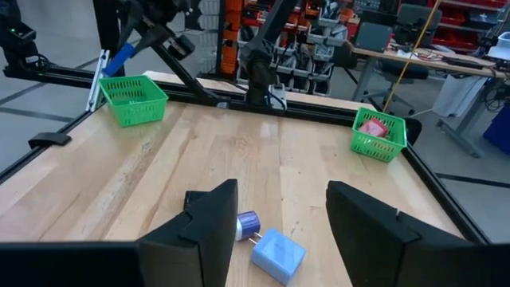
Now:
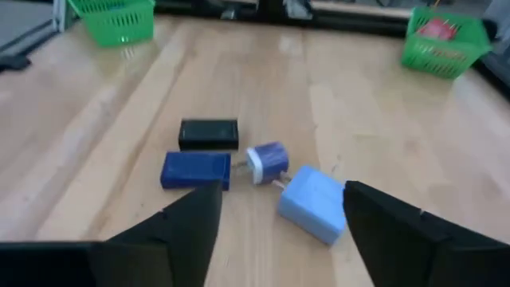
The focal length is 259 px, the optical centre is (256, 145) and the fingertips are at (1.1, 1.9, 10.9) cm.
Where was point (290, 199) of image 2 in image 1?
[260, 251]
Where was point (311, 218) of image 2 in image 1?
[273, 266]
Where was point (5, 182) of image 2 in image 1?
[57, 234]
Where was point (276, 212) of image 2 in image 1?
[250, 261]
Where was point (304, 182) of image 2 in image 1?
[270, 240]
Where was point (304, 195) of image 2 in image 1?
[269, 249]
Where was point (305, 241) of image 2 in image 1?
[269, 282]
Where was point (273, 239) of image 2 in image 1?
[247, 280]
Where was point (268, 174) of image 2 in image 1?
[246, 233]
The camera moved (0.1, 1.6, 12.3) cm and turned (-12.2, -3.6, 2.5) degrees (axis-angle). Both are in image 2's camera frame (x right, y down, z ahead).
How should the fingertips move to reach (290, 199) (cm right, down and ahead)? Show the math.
In image 1: (260, 251)
Lens distortion: small, but the point shifts too little to triangulate reliably
Depth by eye ≈ 20.7 cm
Right of the camera = (x - centre x) · depth / focal length = (290 - 256) · 20.7 / 259 = 2.7 cm
Down from the camera = (y - centre y) · depth / focal length = (199 - 145) · 20.7 / 259 = 4.3 cm
From the fingertips = (right, down, depth) - fingertips = (2.7, 4.3, 20.7) - (1.1, 1.9, 10.9) = (1.6, 2.4, 9.8) cm
Would the fingertips close on that exact spot? no
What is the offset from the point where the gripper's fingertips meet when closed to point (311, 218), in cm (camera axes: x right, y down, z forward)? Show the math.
In image 1: (273, 266)
Lens distortion: small
Corrected for the turn = (273, 266) rotated by (12.2, 3.6, -2.5) degrees = (291, 203)
Shift in x = 291 - 311 = -20 px
Pixels from centre = 291 - 256 = 35 px
Depth = (focal length · move right - pixels from centre · move ahead) / shift = (259 · 0.1 - 35 · 12.3) / (-20) = (25.9 - 430.5) / (-20) = -404.6 / (-20) = 20.2 cm
Right of the camera = (x - centre x) · depth / focal length = (311 - 256) · 20.2 / 259 = 4.3 cm
Down from the camera = (y - centre y) · depth / focal length = (218 - 145) · 20.2 / 259 = 5.7 cm
From the fingertips = (right, down, depth) - fingertips = (4.3, 5.7, 20.2) - (1.1, 1.9, 10.9) = (3.2, 3.8, 9.3) cm
Would the fingertips close on that exact spot? no
